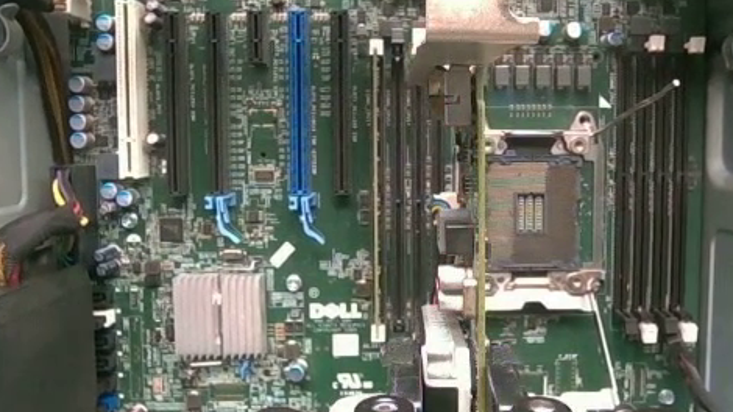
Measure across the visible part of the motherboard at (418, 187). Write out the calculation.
Real size ≈ 30.2 cm
Opposite edges: (102, 202), (699, 174)
Size in pixels = √((699 − 102)² + (202 − 174)²) = 598 px
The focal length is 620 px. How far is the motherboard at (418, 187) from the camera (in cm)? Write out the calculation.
Distance = focal length × real size ÷ size in pixels = 620 × 30.2 ÷ 598 = 31.3 cm
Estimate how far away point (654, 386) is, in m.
0.32
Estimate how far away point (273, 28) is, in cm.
30.6
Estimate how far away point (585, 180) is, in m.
0.32
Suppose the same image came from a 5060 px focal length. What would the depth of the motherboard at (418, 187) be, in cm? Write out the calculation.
Distance = focal length × real size ÷ size in pixels = 5060 × 30.2 ÷ 598 = 255.5 cm
